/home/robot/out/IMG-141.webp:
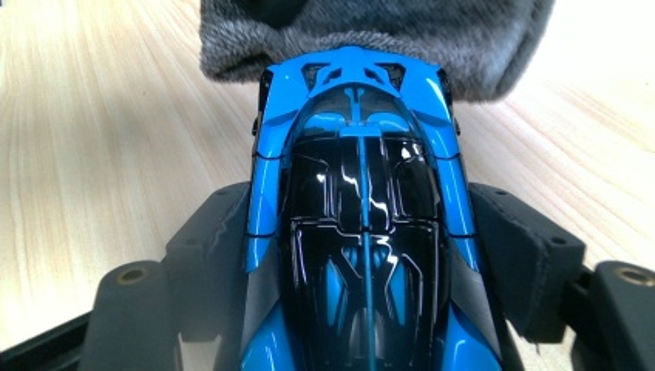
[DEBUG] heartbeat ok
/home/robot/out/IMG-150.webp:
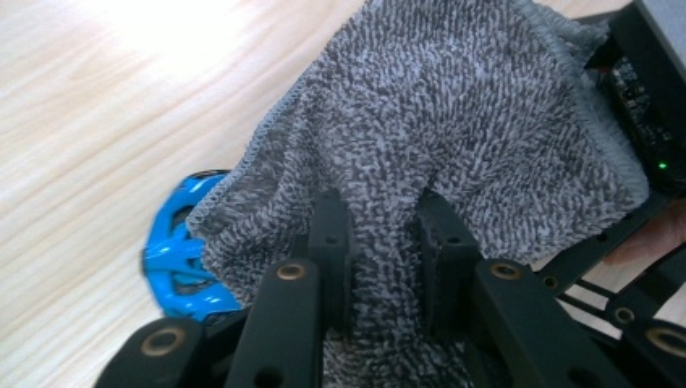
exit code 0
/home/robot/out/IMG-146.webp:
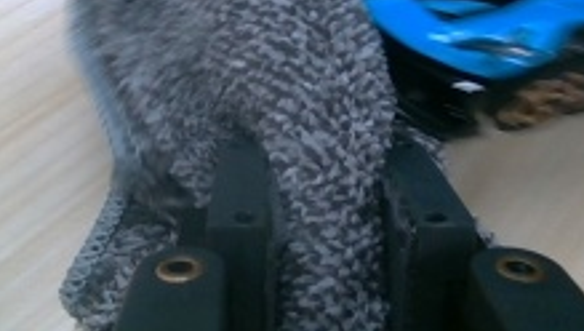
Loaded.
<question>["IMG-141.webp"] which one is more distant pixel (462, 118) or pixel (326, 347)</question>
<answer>pixel (462, 118)</answer>
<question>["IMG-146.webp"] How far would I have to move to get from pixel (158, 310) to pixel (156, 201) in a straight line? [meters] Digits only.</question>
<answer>0.040</answer>
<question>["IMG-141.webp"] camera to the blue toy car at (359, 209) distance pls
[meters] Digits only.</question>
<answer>0.075</answer>
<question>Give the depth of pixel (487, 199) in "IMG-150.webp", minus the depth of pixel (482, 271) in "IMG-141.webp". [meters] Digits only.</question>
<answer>0.021</answer>
